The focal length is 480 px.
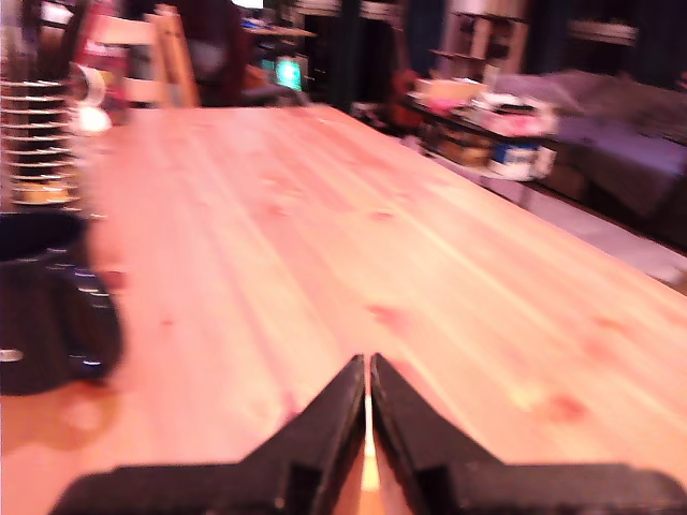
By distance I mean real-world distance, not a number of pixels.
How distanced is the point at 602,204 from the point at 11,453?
285.6cm

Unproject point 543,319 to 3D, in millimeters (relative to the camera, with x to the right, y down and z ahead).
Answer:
(178, 52, 438)

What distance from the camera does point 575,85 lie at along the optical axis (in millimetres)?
2914

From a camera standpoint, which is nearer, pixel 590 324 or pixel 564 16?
pixel 590 324

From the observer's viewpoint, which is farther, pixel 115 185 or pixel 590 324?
pixel 115 185

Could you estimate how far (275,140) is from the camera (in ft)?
2.96

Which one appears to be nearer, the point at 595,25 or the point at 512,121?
the point at 512,121

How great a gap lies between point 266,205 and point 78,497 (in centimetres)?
58.0

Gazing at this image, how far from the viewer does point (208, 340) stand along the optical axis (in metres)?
0.37

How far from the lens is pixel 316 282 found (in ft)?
1.52

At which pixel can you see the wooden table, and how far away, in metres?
(354, 235), 0.565 metres

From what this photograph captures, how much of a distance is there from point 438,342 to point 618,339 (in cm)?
16.0

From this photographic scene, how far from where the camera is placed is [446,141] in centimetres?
282.5

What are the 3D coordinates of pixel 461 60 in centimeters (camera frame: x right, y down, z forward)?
(80.5, -141.7, 342.4)

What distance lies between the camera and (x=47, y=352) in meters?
0.31

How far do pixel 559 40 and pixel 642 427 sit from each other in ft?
11.43

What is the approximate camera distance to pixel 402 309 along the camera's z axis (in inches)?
17.08

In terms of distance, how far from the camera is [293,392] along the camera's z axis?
1.092 feet
